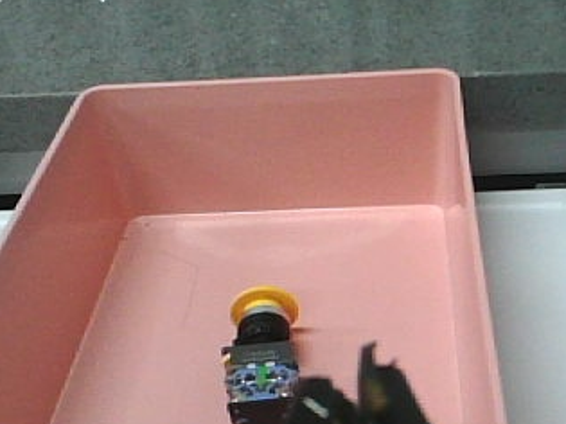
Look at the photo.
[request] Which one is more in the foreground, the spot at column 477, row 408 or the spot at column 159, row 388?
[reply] It's the spot at column 477, row 408.
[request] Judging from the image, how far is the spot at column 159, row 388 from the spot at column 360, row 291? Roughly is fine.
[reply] I get 5 inches.
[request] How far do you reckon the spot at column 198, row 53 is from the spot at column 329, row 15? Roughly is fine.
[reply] I'd say 4 inches.
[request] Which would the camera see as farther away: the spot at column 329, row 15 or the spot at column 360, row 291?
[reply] The more distant is the spot at column 329, row 15.
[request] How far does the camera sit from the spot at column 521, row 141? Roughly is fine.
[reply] Depth: 23 inches.
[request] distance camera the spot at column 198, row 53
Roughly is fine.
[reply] Looks like 24 inches.
